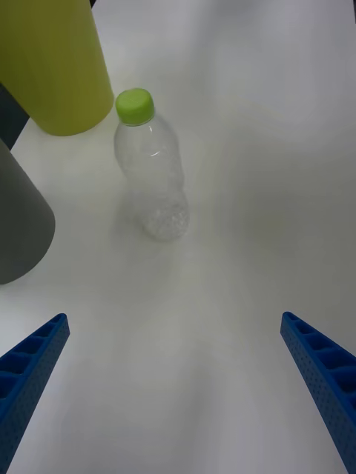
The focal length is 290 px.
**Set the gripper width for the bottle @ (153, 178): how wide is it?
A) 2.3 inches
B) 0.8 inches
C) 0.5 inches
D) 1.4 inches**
A

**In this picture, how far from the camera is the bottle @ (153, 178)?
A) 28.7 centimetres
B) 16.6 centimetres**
A

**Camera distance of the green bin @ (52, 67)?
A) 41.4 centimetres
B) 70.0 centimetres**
A

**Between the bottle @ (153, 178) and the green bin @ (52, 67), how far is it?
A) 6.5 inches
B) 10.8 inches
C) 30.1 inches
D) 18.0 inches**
B

